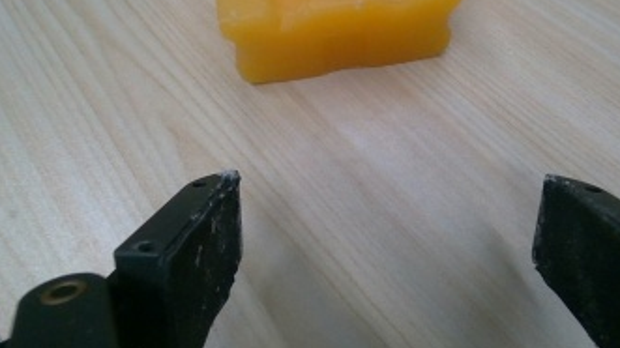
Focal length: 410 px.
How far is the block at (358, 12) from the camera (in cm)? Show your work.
Physical span ≈ 6.7 cm
Edges: (218, 12), (452, 12)
Span in pixels = 452 - 218 = 234 px
Depth = focal length · physical span / span in pixels = 410 · 6.7 / 234 = 11.7 cm
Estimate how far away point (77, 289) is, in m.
0.061
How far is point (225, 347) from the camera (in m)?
0.106
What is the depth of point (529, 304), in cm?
10.9
